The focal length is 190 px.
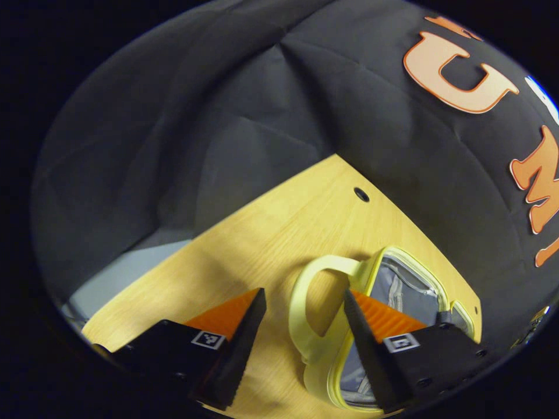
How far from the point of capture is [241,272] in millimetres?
193

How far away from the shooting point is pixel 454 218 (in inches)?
16.77

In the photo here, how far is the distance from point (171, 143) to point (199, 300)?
604mm

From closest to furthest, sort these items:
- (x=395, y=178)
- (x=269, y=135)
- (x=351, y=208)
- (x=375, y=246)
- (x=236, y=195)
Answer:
(x=375, y=246) → (x=351, y=208) → (x=395, y=178) → (x=269, y=135) → (x=236, y=195)

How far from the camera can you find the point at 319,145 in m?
0.610

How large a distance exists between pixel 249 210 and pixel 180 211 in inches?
25.06

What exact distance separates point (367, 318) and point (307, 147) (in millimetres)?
626

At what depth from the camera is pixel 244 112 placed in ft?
1.749

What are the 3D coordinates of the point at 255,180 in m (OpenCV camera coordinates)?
(-0.095, -0.128, 0.710)

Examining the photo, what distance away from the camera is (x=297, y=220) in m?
0.296

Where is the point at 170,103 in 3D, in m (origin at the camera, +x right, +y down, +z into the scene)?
(-0.340, -0.349, 0.395)

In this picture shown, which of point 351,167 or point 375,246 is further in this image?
point 351,167

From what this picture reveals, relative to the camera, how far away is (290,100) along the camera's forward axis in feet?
1.679

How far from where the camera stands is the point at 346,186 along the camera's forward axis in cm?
48.0

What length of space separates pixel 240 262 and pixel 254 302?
0.090 metres

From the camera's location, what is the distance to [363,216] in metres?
0.410

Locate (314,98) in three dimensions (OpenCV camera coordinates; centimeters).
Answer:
(9.7, -40.8, 49.2)

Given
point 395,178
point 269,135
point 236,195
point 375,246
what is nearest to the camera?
point 375,246

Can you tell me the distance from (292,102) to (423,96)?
40.9 cm

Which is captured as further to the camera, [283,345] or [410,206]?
[410,206]

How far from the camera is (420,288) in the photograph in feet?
0.801

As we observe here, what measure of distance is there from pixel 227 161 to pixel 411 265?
658 millimetres

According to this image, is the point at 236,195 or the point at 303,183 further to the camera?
the point at 236,195
